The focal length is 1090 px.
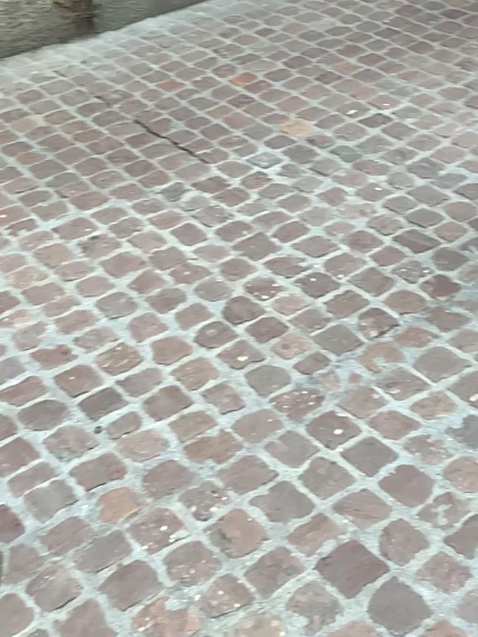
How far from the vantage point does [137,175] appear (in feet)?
10.8

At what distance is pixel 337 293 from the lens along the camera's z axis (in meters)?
2.73

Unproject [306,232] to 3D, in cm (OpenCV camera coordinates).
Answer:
(19, -24, 297)

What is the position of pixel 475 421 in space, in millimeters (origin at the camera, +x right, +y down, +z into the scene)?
(501, 218, 2302)

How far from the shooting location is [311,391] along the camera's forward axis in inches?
96.0

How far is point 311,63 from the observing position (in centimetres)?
391

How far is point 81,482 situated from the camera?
2257mm

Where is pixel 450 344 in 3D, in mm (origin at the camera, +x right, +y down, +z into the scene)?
(491, 62, 2521)

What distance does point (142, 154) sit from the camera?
3411 mm

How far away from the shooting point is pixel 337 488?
2183mm

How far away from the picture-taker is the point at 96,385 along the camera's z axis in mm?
2512

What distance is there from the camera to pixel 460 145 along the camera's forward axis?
3310 mm
